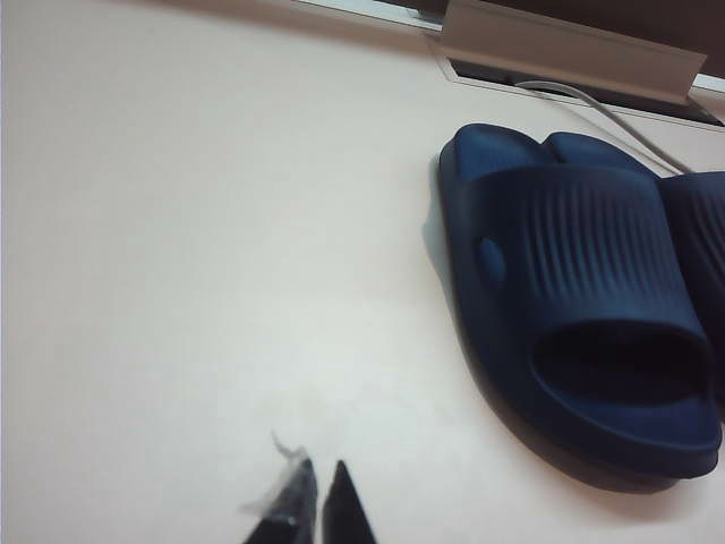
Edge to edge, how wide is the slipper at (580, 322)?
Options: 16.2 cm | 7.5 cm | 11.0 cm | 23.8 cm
11.0 cm
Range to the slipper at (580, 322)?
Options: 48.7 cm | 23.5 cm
23.5 cm
